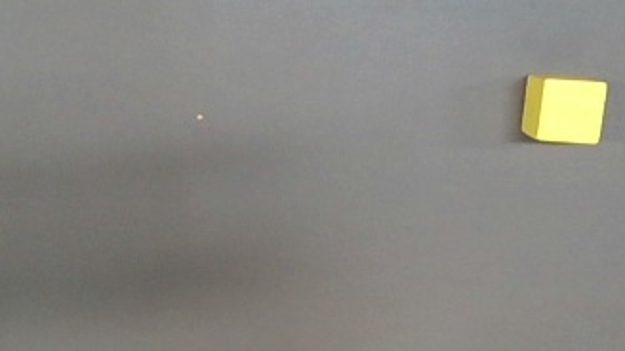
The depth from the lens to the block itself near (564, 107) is 57.4cm.
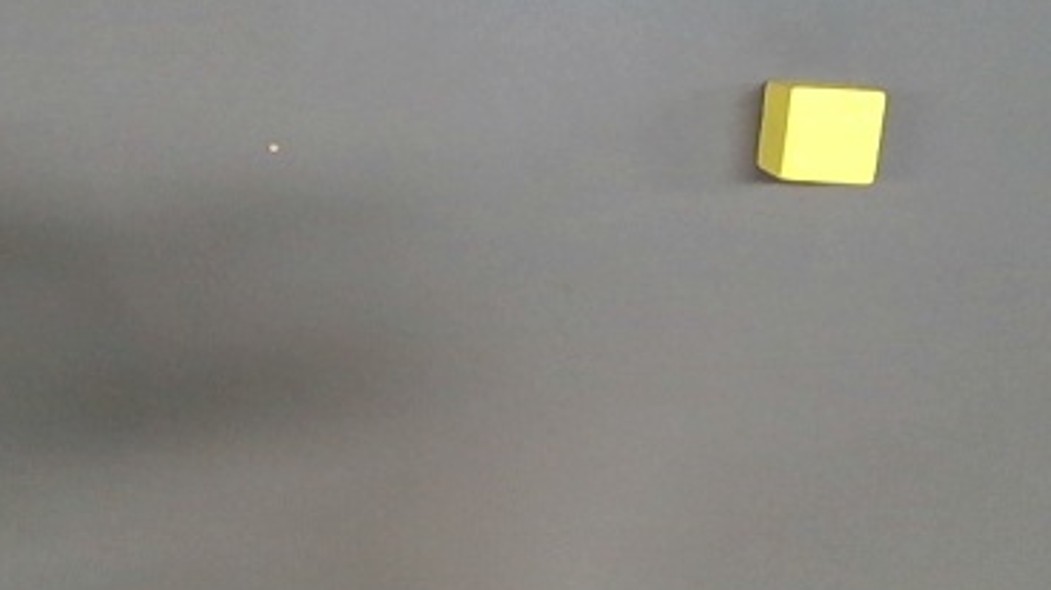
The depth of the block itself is 57.3cm.
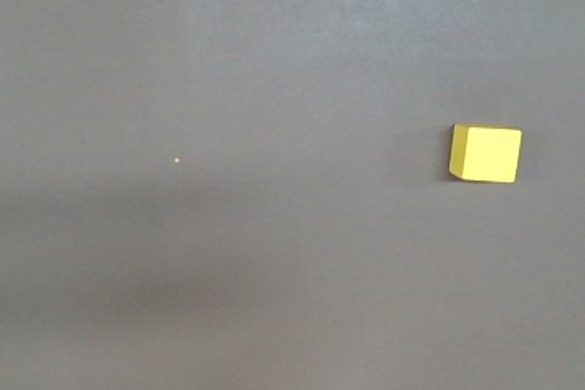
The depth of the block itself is 57.4cm.
